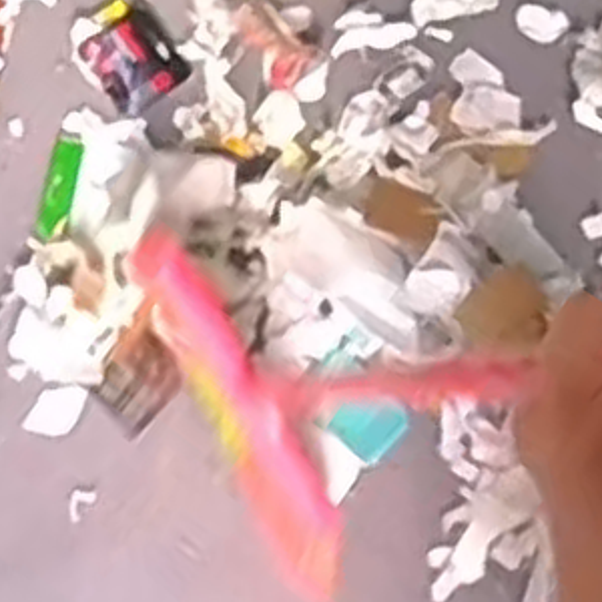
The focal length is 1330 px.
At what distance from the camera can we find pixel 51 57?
57.30 inches

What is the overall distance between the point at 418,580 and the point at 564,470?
0.933 m

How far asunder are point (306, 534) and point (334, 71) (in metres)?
0.502

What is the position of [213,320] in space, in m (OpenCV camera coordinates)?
(-0.082, 0.017, 1.259)

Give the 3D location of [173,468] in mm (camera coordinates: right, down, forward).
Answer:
(-125, 163, 1336)

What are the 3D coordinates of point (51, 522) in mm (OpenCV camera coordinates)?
(-245, 214, 1335)

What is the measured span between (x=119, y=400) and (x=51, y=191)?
0.796 ft

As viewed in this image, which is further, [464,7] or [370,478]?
[464,7]

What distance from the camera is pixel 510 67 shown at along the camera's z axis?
146.8cm

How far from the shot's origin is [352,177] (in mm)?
1433

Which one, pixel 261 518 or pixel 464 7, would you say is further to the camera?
pixel 464 7

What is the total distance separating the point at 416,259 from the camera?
1351mm

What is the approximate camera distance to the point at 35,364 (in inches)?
53.26

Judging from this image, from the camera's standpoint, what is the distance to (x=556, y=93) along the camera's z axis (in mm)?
1456

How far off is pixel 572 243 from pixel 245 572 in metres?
0.482

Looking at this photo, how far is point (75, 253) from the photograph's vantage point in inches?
53.73

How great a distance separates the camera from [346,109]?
1458 mm

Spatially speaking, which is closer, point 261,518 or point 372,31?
point 261,518

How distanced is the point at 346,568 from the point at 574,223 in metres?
0.435

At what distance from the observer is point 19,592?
4.331 ft

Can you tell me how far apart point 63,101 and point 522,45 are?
51.9 centimetres
